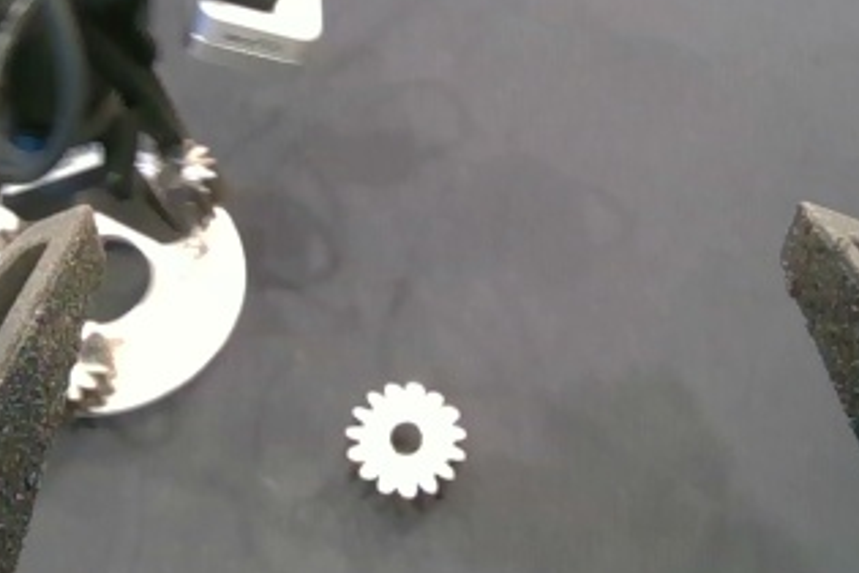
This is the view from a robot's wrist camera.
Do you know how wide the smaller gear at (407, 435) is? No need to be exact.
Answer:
5 cm.
